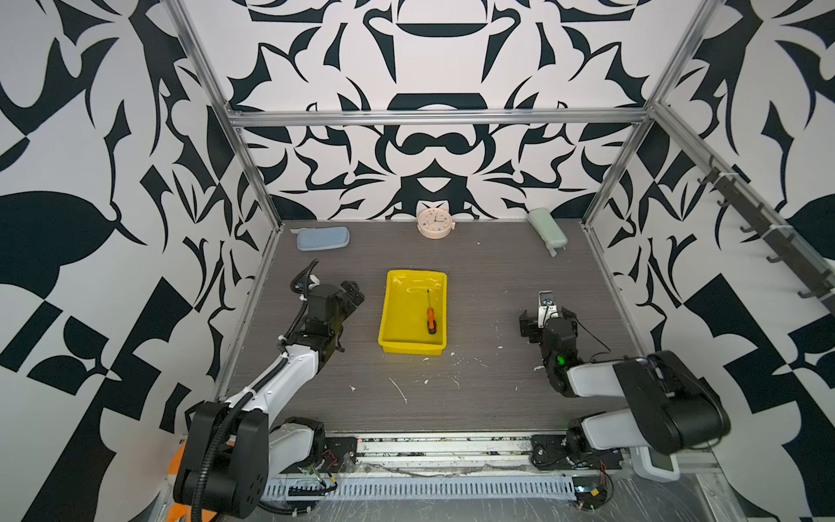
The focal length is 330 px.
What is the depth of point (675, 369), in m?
0.485
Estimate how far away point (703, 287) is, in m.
0.777
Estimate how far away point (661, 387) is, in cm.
50.6
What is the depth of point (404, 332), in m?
0.939
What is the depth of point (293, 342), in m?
0.619
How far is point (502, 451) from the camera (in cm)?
76.5
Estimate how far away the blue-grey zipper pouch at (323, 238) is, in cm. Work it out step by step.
Edge pixels: (296, 239), (350, 238)
True size ≈ 19.0 cm
Size in the image = sqrt((350 - 296)^2 + (239 - 238)^2) = 54 px
Distance from the camera = focal length * true size / size in the image = 330 * 19.0 / 54 = 116.1 cm
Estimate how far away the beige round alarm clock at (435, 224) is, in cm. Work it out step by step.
Edge pixels: (423, 212), (447, 237)
True size ≈ 13.2 cm
Size in the image = sqrt((447 - 423)^2 + (237 - 212)^2) = 35 px
Distance from the camera = focal length * true size / size in the image = 330 * 13.2 / 35 = 124.5 cm
